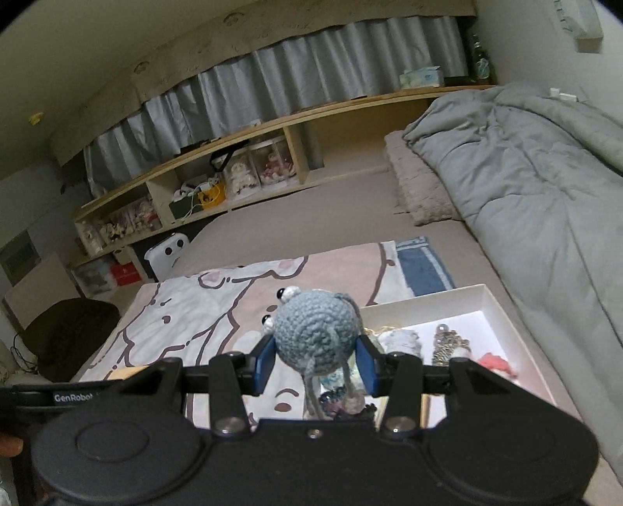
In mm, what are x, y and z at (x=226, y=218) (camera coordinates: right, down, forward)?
(-378, -210, 1137)

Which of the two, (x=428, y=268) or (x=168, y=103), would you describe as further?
(x=168, y=103)

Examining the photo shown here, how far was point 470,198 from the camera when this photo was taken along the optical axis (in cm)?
55.0

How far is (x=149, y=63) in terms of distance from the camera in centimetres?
105.6

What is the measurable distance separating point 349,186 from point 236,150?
0.51 metres

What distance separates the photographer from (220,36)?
1.01 meters

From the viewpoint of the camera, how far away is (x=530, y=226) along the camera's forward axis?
40.1 cm

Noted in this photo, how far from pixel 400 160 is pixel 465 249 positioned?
0.38 meters

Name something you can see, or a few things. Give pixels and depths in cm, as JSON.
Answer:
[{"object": "blue-grey crocheted toy", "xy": [315, 331], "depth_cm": 12.1}, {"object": "white box", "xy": [495, 308], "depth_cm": 35.2}]

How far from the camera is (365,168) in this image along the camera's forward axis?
44.29 inches

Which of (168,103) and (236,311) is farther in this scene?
(168,103)

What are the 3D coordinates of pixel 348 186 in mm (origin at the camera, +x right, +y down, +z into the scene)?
(114, -314, 1054)

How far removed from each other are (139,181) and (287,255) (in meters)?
0.94

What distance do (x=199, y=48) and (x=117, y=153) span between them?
0.82 metres

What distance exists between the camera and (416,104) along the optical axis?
3.708ft

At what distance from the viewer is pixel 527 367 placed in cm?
26.2

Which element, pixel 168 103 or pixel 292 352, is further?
pixel 168 103

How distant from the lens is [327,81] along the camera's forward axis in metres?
1.15
